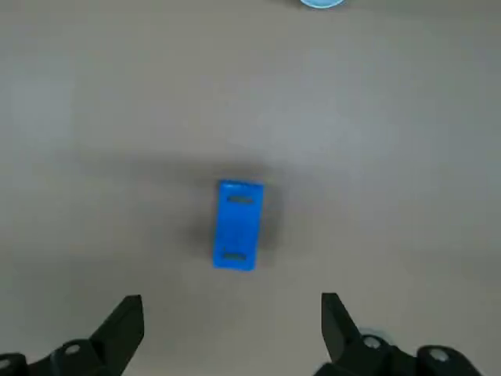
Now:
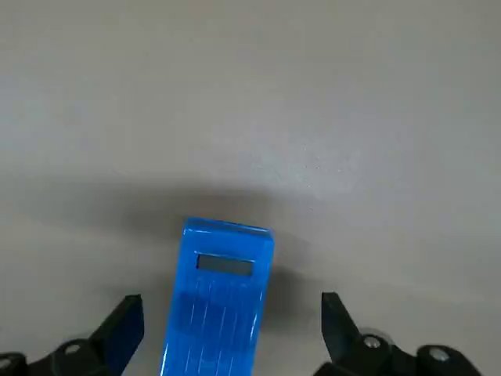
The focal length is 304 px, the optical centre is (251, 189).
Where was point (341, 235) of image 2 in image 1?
[299, 184]
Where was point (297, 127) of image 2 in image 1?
[273, 130]
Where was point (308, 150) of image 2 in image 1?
[280, 142]
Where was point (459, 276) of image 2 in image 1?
[363, 202]
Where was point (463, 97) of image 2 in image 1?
[362, 107]
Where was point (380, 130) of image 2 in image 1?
[317, 128]
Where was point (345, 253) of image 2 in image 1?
[302, 193]
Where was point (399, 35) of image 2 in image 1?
[326, 75]
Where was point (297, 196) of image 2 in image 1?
[275, 166]
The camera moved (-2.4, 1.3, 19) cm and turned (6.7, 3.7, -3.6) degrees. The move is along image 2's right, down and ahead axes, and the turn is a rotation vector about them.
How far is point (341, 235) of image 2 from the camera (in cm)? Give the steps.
In image 1: (299, 184)
Lens distortion: small
Corrected for the turn = (299, 184) rotated by (-6.7, -3.7, 3.6) degrees = (278, 222)
Parallax in x = 278 − 341 = -63 px
Pixels from centre = 278 − 251 = 27 px
Depth = (focal length × move right − pixels from centre × move ahead) / parallax = (304 × (-2.4) − 27 × 19) / (-63) = (-729.6 − 513) / (-63) = -1242.6 / (-63) = 19.7 cm
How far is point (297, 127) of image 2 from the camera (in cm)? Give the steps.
In image 1: (273, 130)
Lens distortion: small
Corrected for the turn = (273, 130) rotated by (-6.7, -3.7, 3.6) degrees = (256, 167)
Parallax in x = 256 − 297 = -41 px
Pixels from centre = 256 − 251 = 5 px
Depth = (focal length × move right − pixels from centre × move ahead) / parallax = (304 × (-2.4) − 5 × 19) / (-41) = (-729.6 − 95) / (-41) = -824.6 / (-41) = 20.1 cm
